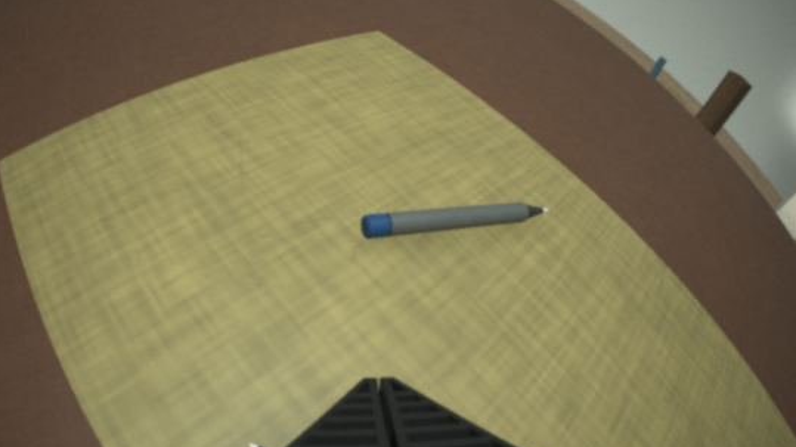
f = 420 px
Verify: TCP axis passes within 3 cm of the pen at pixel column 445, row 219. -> no
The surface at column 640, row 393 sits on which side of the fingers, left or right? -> right
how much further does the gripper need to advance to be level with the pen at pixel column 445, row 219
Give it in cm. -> around 5.4 cm
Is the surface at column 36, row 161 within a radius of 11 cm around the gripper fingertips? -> no
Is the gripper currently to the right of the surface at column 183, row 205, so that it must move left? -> yes
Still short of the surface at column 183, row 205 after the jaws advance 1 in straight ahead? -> yes
